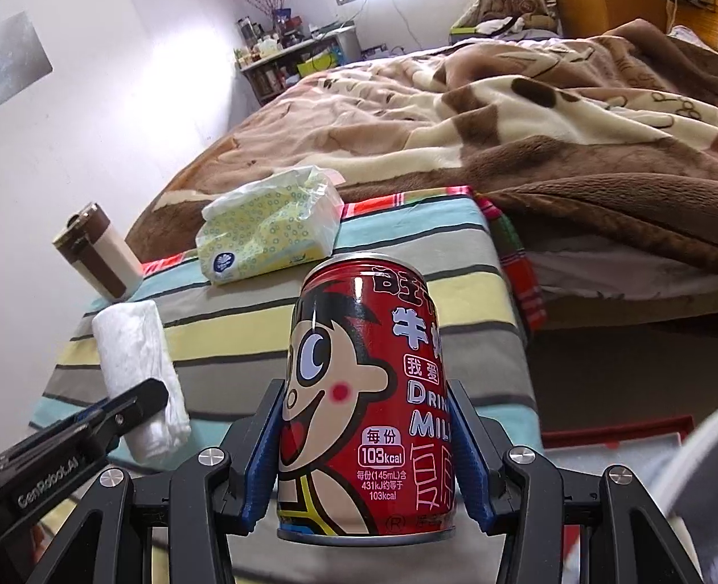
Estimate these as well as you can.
**Work out whether the spot at (259, 562) or the spot at (339, 145) is the more distant one.
A. the spot at (339, 145)
B. the spot at (259, 562)**
A.

**Estimate how far from the lens the spot at (195, 212) is.
A. 22 inches
B. 10 inches**
A.

**Say the depth of the spot at (242, 360).
A. 16 inches
B. 10 inches**
B.

**Work out how far the spot at (362, 471) is from the camera's viewpoint.
A. 3 inches
B. 6 inches**
A.

**How much farther than the spot at (574, 148) is the spot at (201, 92) from the camera?
A. 47 inches
B. 18 inches
C. 29 inches**
A.

